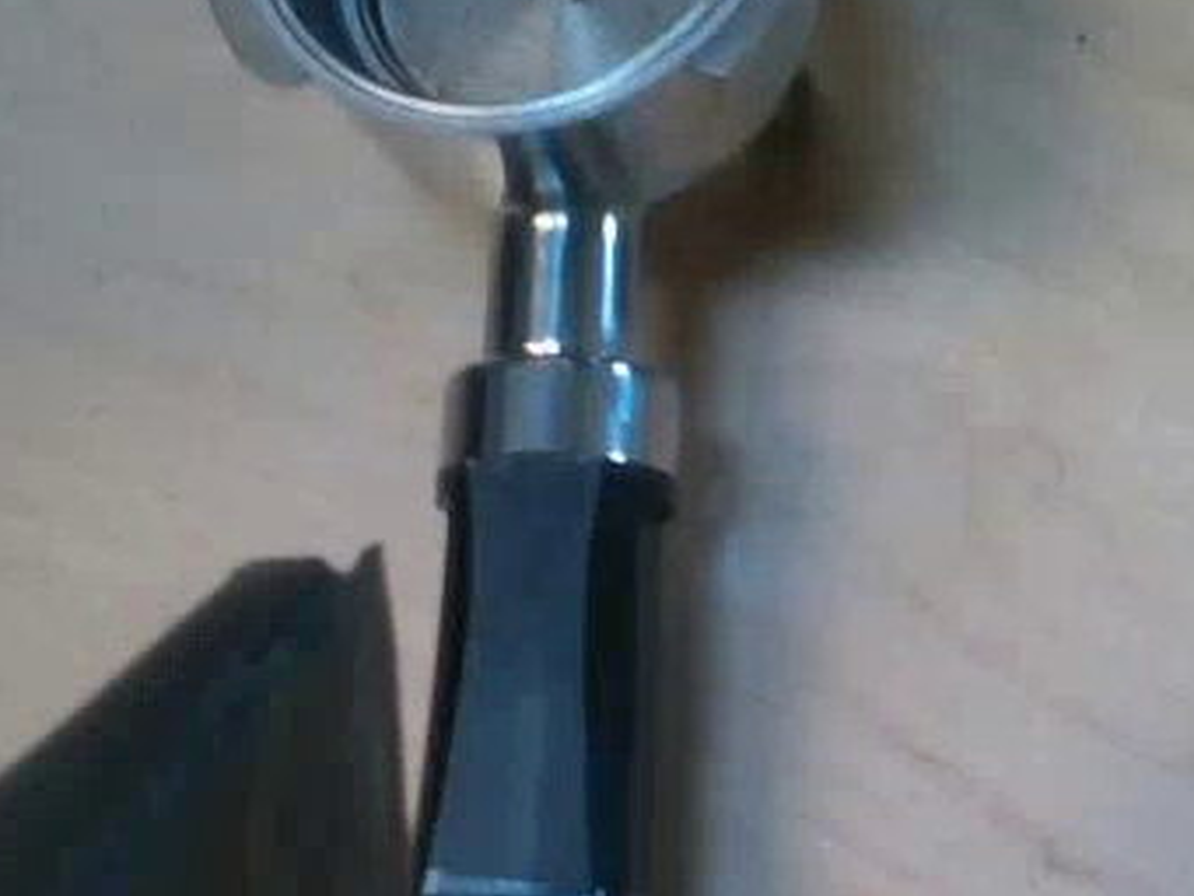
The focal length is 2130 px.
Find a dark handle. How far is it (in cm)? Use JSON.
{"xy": [533, 778], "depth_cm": 21.5}
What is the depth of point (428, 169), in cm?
24.0
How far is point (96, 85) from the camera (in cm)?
30.0
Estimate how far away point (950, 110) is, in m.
0.283
